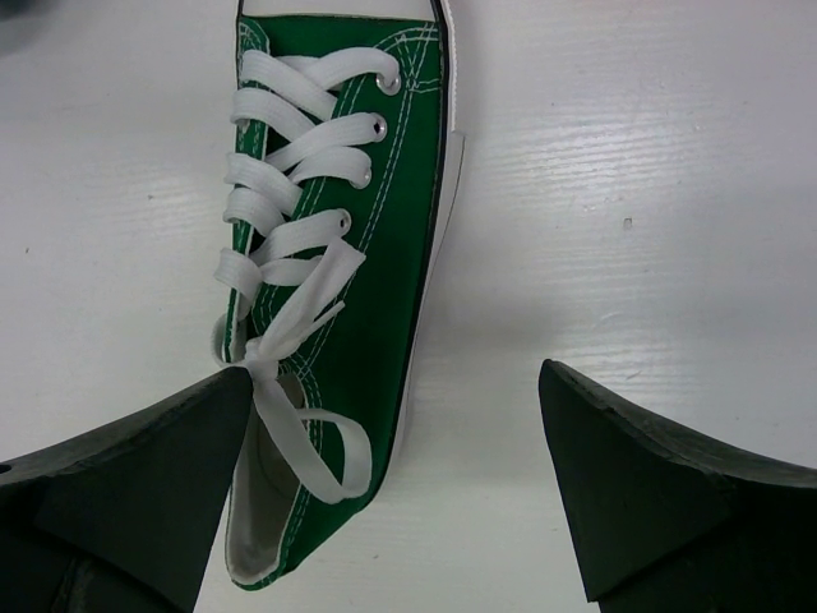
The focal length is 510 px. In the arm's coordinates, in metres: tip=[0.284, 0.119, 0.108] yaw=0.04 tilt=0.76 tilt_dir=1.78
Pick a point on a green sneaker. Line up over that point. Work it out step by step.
Green sneaker: at (345, 175)
Spot straight below the gripper: (428, 329)
Offset right in the image: about -0.019 m
Offset up in the image: about 0.060 m
Image right, in the arm's axes = (cos(yaw), sin(yaw)) = (cos(0.04), sin(0.04)) = (0.999, 0.040)
Image up, in the arm's axes = (-sin(yaw), cos(yaw)) = (-0.040, 0.999)
Move = offset right * image right + offset up * image up = -0.019 * (0.999, 0.040) + 0.060 * (-0.040, 0.999) = (-0.021, 0.059) m
Target = tip + move = (0.284, 0.119) + (-0.021, 0.059) = (0.263, 0.178) m
Length of the move = sqrt((-0.021)^2 + 0.059^2) = 0.063 m
Lined up before the move (within 0.02 m)? 0.063 >= 0.02, so no
